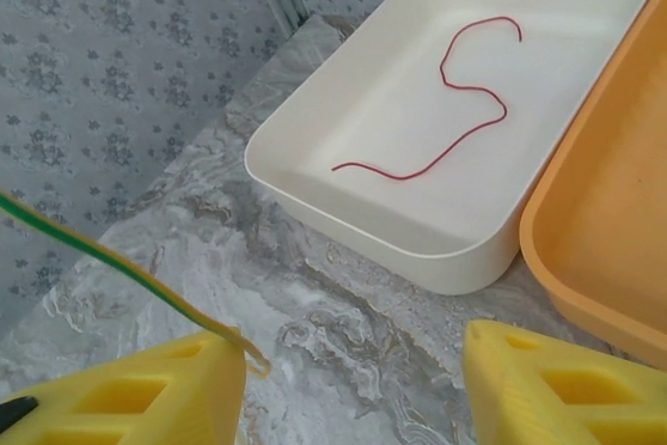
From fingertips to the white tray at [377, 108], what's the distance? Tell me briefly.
Close to 17.6 inches.
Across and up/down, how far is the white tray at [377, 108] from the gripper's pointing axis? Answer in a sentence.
Move 1.3 inches right and 3.6 inches down.
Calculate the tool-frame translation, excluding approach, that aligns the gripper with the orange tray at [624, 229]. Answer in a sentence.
Shift 7.9 inches right and 4.3 inches down.
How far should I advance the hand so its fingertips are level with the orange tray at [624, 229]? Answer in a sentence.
I'd say 8.5 inches.
